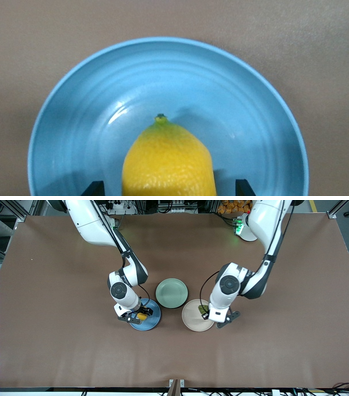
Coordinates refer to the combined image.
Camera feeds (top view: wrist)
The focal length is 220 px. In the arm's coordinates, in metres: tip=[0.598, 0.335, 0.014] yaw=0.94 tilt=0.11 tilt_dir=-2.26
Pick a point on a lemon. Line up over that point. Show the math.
Lemon: pixel (171, 184)
Spot straight below the gripper: (170, 183)
Error right in the image ≈ 0.008 m
Error up in the image ≈ 0.021 m
Image right, in the arm's axes = (cos(yaw), sin(yaw)) = (cos(0.94), sin(0.94)) = (0.590, 0.808)
Image up, in the arm's axes = (-sin(yaw), cos(yaw)) = (-0.808, 0.590)
Move = error right × image right + error up × image up = 0.008 × (0.590, 0.808) + 0.021 × (-0.808, 0.590) = (-0.012, 0.019) m
Target = tip + move = (0.598, 0.335) + (-0.012, 0.019) = (0.586, 0.354) m
Distance to move = √((-0.012)² + 0.019²) = 0.022 m
Lined up before the move (within 0.02 m)? 0.022 ≥ 0.02, so no
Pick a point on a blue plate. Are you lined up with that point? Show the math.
Blue plate: pixel (86, 113)
Spot straight below the gripper: (170, 183)
Error right in the image ≈ -0.064 m
Error up in the image ≈ 0.051 m
Image right, in the arm's axes = (cos(yaw), sin(yaw)) = (cos(0.94), sin(0.94)) = (0.590, 0.808)
Image up, in the arm's axes = (-sin(yaw), cos(yaw)) = (-0.808, 0.590)
Move = error right × image right + error up × image up = -0.064 × (0.590, 0.808) + 0.051 × (-0.808, 0.590) = (-0.079, -0.022) m
Target = tip + move = (0.598, 0.335) + (-0.079, -0.022) = (0.519, 0.313) m
Distance to move = √((-0.079)² + (-0.022)²) = 0.082 m
Lined up (within 0.02 m)? 0.082 ≥ 0.02, so no
